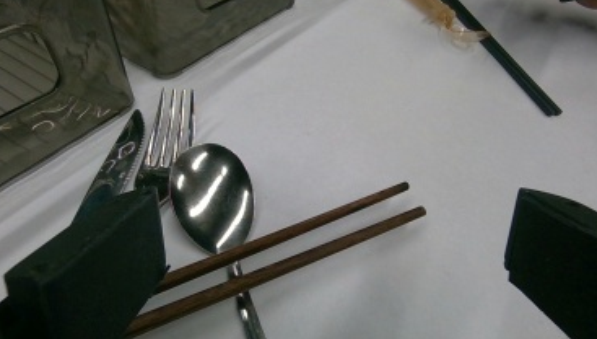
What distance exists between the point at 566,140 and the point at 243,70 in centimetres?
21.5

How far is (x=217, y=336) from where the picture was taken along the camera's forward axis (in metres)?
0.129

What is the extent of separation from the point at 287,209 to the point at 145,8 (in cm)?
13.1

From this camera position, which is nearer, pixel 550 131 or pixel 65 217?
pixel 65 217

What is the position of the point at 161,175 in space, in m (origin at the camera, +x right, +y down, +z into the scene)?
(-0.065, 0.003, 0.170)

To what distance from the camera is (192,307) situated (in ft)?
0.404

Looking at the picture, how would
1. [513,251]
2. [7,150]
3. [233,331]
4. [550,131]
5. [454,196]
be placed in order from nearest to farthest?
[513,251]
[233,331]
[7,150]
[454,196]
[550,131]

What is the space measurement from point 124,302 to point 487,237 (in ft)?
0.529

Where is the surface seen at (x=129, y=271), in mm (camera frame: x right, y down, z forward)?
(-35, 21, 73)

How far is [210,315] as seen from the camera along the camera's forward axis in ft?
0.438

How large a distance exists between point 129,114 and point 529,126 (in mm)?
249

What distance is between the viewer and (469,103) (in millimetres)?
239

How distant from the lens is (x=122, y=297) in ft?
0.232

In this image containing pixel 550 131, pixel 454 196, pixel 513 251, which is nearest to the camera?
pixel 513 251

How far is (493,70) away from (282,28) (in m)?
0.167

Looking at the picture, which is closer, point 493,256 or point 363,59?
point 493,256

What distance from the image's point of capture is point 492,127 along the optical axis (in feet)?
0.739

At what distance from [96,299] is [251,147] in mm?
134

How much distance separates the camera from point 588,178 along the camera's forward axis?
8.03 inches

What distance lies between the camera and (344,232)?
164 millimetres

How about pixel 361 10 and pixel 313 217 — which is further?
pixel 361 10

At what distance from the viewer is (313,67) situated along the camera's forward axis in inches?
9.73

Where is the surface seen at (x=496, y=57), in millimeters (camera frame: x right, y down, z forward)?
(159, -90, 282)
